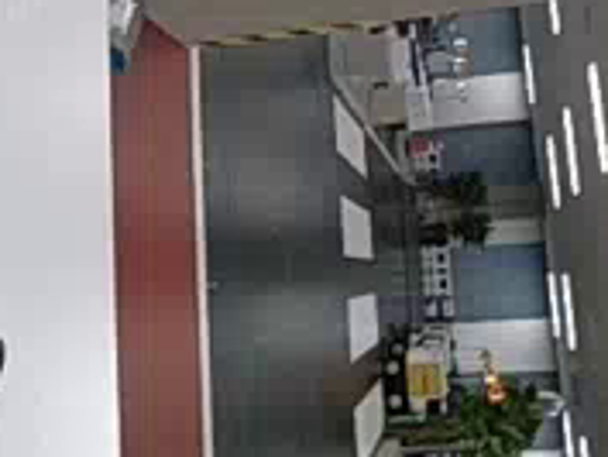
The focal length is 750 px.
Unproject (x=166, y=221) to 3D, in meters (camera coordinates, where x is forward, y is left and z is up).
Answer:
(2.937, 0.541, 0.032)

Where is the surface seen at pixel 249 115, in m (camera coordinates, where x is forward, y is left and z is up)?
(4.130, 0.309, 0.638)

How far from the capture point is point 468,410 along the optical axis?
898.9cm

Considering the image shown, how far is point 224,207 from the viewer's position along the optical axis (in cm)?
362.3

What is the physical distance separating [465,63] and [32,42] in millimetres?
11616

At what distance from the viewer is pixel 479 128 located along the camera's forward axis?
11567 mm

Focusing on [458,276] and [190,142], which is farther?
[458,276]

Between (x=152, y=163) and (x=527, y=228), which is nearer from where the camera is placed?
(x=152, y=163)

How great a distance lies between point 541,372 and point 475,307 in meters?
1.293

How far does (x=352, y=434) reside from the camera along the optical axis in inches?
253.90

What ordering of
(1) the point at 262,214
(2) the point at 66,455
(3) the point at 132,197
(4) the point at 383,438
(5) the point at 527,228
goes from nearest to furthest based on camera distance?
(2) the point at 66,455 < (3) the point at 132,197 < (1) the point at 262,214 < (4) the point at 383,438 < (5) the point at 527,228

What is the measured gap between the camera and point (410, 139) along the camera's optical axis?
38.425 ft

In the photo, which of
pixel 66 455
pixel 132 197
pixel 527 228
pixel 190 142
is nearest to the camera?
pixel 66 455

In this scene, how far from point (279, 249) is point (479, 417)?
5.142 m

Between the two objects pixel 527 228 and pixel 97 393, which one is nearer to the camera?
pixel 97 393

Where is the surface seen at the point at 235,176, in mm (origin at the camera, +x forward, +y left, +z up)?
(3820, 354, 270)

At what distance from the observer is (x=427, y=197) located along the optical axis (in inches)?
458.80

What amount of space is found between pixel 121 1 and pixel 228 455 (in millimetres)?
2107

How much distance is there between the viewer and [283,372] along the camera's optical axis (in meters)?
4.453

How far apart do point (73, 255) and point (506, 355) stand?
37.120ft

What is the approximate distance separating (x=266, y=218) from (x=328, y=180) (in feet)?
6.832

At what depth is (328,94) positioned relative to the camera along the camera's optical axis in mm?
6638

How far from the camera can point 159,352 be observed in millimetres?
2795
